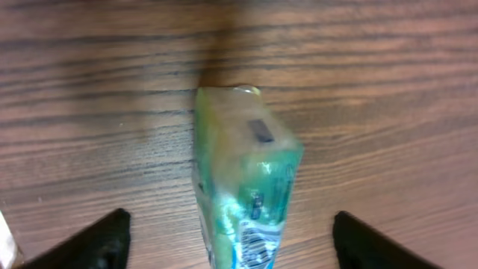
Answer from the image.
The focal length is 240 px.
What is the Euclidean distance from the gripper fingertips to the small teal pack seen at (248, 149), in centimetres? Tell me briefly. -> Right now, the small teal pack seen at (248, 149) is 3.4 centimetres from the gripper tips.
